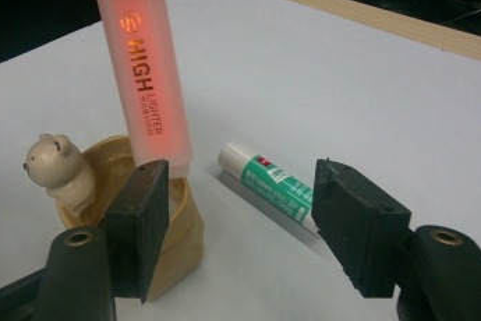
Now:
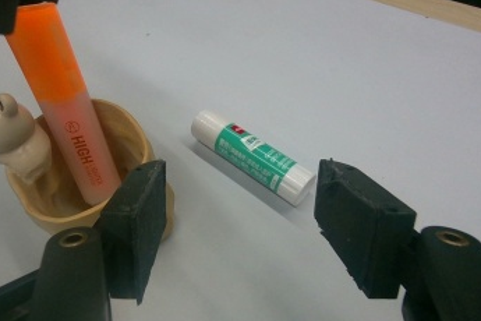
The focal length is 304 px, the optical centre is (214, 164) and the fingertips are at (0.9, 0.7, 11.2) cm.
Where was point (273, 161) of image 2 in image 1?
[299, 193]
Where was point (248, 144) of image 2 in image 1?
[275, 176]
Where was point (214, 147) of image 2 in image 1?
[240, 178]
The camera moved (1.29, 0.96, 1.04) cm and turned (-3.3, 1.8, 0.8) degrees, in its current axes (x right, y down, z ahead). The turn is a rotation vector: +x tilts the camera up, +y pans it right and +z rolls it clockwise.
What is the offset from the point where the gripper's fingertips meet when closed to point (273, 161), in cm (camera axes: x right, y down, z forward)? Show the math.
Same point in image 1: (299, 193)
Lens distortion: small
With the camera's turn undone = (299, 193) rotated by (3.3, -1.8, -0.8) degrees = (289, 174)
Parallax in x = 289 - 273 = 16 px
Pixels from centre = 289 - 214 = 75 px
Depth = (focal length * move right - pixels from centre * move ahead) / parallax = (304 * 1.29 - 75 * 1.04) / 16 = (392.16 - 78) / 16 = 314.16 / 16 = 19.6 cm
Right of the camera = (x - centre x) * depth / focal length = (273 - 214) * 19.6 / 304 = 3.8 cm
Down from the camera = (y - centre y) * depth / focal length = (161 - 164) * 19.6 / 304 = -0.2 cm
From the fingertips = (right, down, depth) - fingertips = (3.8, -0.2, 19.6) - (0.9, 0.7, 11.2) = (2.9, -0.9, 8.4) cm
Between the fingers? no
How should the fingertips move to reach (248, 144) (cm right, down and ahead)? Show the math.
Same point in image 1: (275, 176)
Lens distortion: small
With the camera's turn undone = (275, 176) rotated by (3.3, -1.8, -0.8) degrees = (265, 158)
Parallax in x = 265 - 248 = 17 px
Pixels from centre = 265 - 214 = 51 px
Depth = (focal length * move right - pixels from centre * move ahead) / parallax = (304 * 1.29 - 51 * 1.04) / 17 = (392.16 - 53.04) / 17 = 339.12 / 17 = 19.9 cm
Right of the camera = (x - centre x) * depth / focal length = (248 - 214) * 19.9 / 304 = 2.2 cm
Down from the camera = (y - centre y) * depth / focal length = (144 - 164) * 19.9 / 304 = -1.3 cm
From the fingertips = (right, down, depth) - fingertips = (2.2, -1.3, 19.9) - (0.9, 0.7, 11.2) = (1.3, -2.0, 8.7) cm
Between the fingers? no
